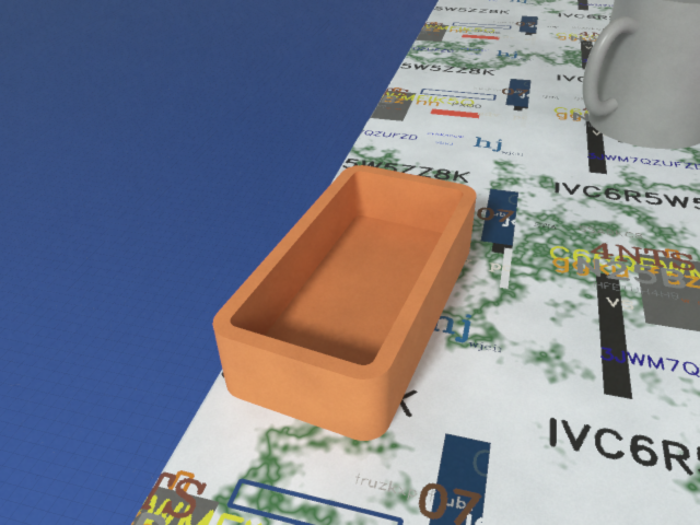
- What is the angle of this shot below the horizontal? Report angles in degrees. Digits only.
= 38
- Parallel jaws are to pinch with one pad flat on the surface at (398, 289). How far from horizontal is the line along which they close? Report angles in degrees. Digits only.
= 90
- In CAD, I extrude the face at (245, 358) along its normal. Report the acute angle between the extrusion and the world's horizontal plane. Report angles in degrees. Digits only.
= 0
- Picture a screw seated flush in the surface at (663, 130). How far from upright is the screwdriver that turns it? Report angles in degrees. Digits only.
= 89
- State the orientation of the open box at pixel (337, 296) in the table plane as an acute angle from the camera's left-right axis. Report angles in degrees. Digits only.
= 67
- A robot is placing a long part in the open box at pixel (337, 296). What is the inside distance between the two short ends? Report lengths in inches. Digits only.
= 5
